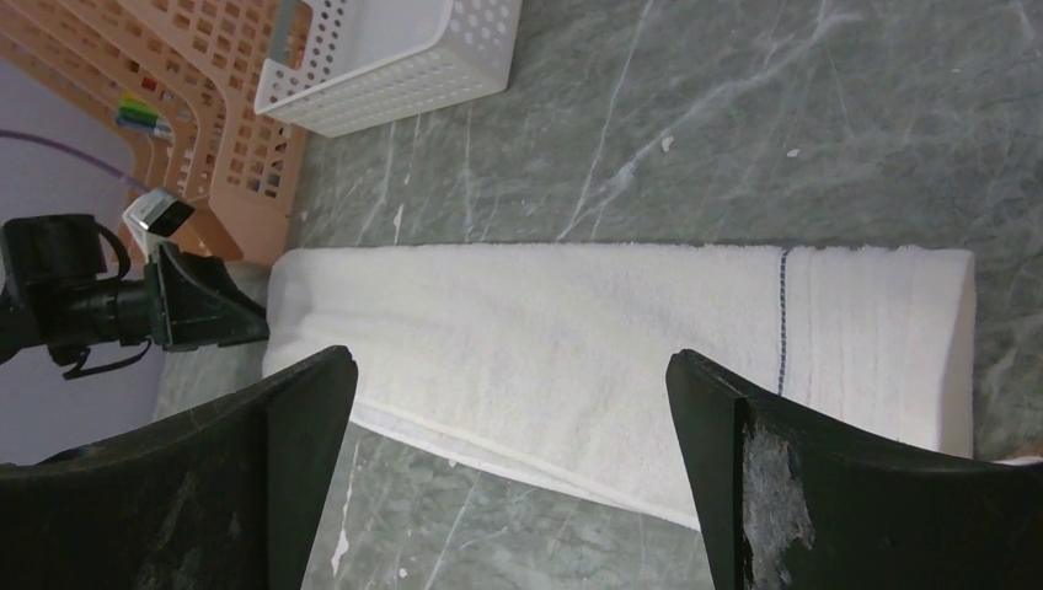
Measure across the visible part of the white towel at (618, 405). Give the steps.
Actual span ≈ 15.4 cm
Endpoints: (617, 506), (620, 245)
Span in the image = √((620 - 617)² + (506 - 245)²) = 261 px
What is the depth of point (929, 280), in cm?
22.4
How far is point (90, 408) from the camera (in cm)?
74.0
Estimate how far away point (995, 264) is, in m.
0.225
